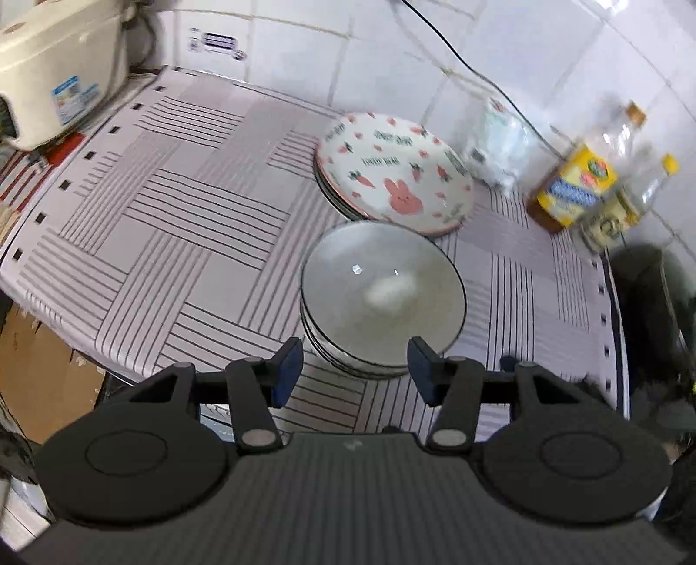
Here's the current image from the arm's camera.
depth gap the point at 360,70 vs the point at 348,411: 14.8 centimeters
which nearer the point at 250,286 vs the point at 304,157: the point at 250,286
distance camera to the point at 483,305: 35.9 centimeters
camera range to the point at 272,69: 43.6 centimeters
